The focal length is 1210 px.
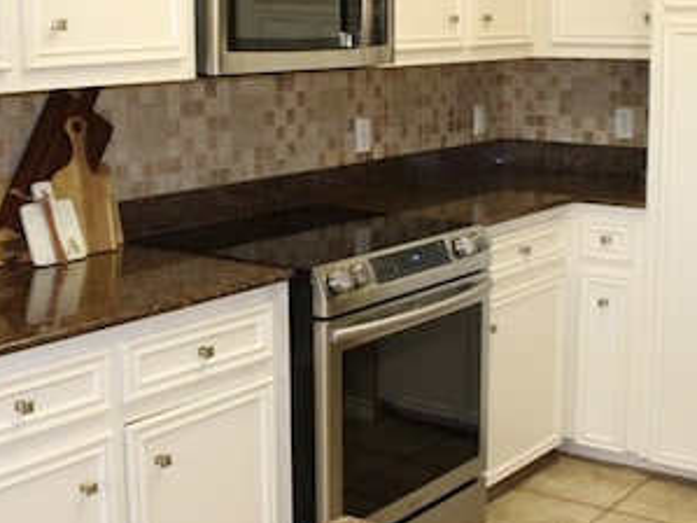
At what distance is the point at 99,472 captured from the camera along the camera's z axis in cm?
251

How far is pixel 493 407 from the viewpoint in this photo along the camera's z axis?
385 cm

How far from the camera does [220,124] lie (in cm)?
359

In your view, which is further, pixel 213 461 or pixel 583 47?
pixel 583 47

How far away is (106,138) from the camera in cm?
313

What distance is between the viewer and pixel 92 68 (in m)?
2.74

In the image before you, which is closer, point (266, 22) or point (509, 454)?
point (266, 22)

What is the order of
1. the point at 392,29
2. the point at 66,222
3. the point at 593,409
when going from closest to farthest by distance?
the point at 66,222 < the point at 392,29 < the point at 593,409

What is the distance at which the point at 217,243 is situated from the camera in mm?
3251

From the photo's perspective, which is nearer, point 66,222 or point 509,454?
point 66,222

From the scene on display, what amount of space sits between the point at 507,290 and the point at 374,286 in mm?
861

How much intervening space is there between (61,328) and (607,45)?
2502mm

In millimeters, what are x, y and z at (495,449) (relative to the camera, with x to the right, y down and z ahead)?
(465, 592, 3886)

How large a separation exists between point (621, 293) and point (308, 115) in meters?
1.21

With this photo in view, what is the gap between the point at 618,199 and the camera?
4061mm

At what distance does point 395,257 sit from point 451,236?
301 millimetres

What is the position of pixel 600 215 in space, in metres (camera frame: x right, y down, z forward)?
(0.85, -0.15, 4.10)

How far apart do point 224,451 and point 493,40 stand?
1941mm

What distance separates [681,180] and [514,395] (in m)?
0.88

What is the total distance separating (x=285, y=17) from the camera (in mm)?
3179

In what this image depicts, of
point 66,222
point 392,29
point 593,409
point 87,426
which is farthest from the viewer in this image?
point 593,409

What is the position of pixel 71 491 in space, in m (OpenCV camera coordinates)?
(-0.56, 0.46, 2.46)

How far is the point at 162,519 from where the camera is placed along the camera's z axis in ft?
8.82
